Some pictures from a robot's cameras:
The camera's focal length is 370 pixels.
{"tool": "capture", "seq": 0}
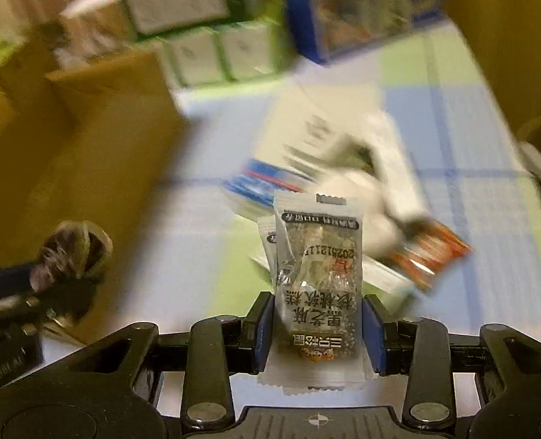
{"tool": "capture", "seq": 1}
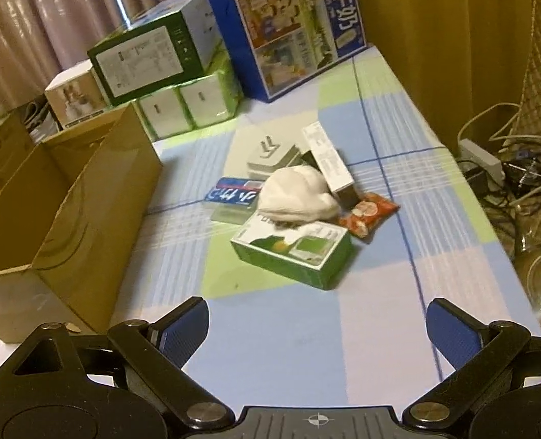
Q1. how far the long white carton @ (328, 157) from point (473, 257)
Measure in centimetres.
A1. 20.1cm

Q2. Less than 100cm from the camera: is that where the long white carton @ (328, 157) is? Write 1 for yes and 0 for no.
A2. 1

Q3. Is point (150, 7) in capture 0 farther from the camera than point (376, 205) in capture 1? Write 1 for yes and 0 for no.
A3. 1

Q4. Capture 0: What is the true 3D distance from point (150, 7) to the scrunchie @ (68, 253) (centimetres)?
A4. 45.3cm

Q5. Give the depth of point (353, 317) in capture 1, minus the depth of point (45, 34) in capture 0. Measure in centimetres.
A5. -99.9cm

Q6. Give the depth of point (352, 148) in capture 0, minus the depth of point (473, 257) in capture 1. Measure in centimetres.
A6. 7.4cm

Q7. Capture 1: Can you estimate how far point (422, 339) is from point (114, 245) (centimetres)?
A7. 37.2cm

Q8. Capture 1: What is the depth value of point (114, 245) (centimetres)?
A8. 45.7cm

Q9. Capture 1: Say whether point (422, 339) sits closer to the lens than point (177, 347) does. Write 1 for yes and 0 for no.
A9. 0

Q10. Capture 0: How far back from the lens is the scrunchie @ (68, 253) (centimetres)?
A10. 20.7cm

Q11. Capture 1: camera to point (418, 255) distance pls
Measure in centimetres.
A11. 35.3cm

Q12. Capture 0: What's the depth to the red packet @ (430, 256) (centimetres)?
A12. 29.1cm

